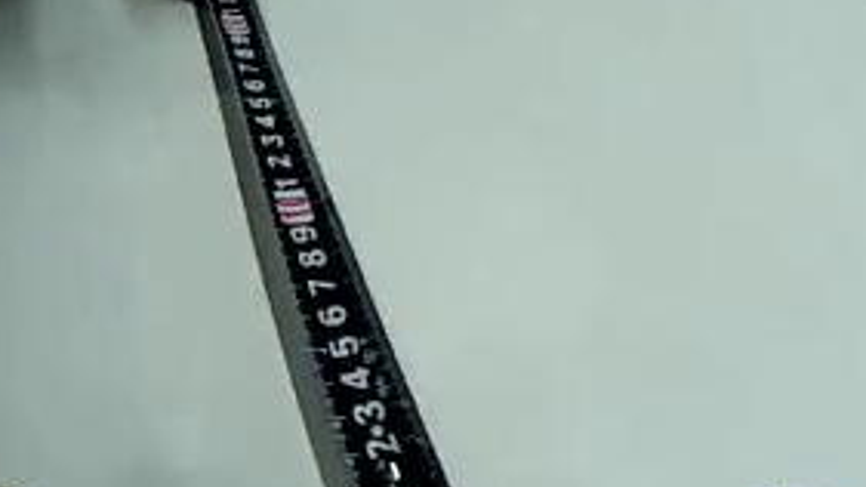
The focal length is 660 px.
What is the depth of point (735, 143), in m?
0.238
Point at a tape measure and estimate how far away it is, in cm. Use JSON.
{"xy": [383, 473], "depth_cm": 14.7}
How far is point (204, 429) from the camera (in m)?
0.168
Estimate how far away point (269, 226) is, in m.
0.198
